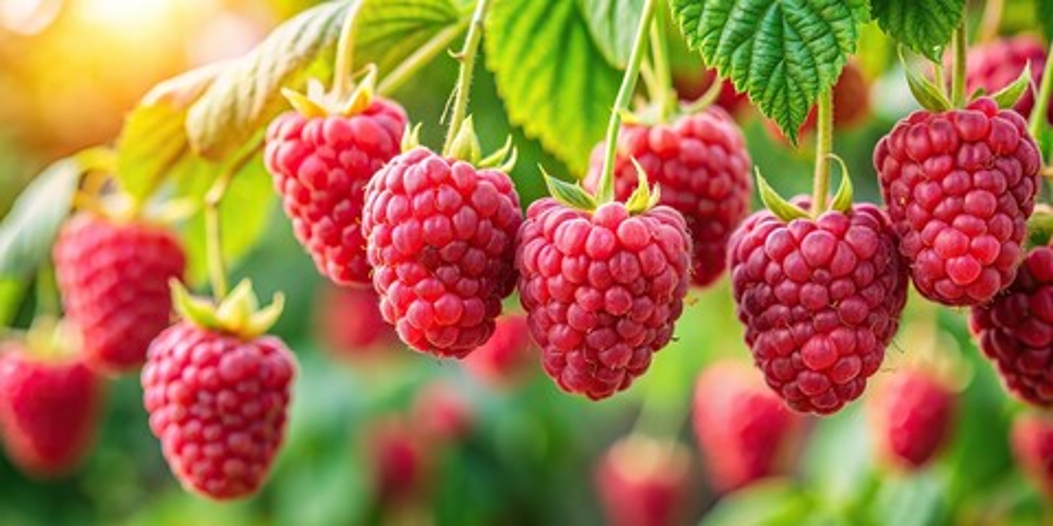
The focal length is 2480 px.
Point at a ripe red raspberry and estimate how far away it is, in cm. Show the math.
Pixel: (442, 248)
Opposite edges: (431, 152), (450, 356)
Span in the image = √((450 − 431)² + (356 − 152)²) = 205 px
Actual span ≈ 2.3 cm
Distance from the camera = focal length × actual span ÷ span in the image = 2480 × 2.3 ÷ 205 = 27.8 cm
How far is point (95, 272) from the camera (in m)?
0.412
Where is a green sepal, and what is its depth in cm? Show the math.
Pixel: (229, 310)
Opposite edges: (172, 301), (279, 316)
Span in the image = √((279 − 172)² + (316 − 301)²) = 108 px
Actual span ≈ 1.6 cm
Distance from the camera = focal length × actual span ÷ span in the image = 2480 × 1.6 ÷ 108 = 36.7 cm
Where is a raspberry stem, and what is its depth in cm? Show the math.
Pixel: (823, 152)
Opposite edges: (817, 215), (828, 88)
Span in the image = √((828 − 817)² + (215 − 88)²) = 127 px
Actual span ≈ 1.5 cm
Distance from the camera = focal length × actual span ÷ span in the image = 2480 × 1.5 ÷ 127 = 29.3 cm
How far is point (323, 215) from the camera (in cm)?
31.0
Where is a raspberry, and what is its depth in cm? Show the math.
Pixel: (819, 301)
Opposite edges: (801, 200), (819, 413)
Span in the image = √((819 − 801)² + (413 − 200)²) = 214 px
Actual span ≈ 2.4 cm
Distance from the camera = focal length × actual span ÷ span in the image = 2480 × 2.4 ÷ 214 = 27.8 cm
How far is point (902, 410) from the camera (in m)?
0.458
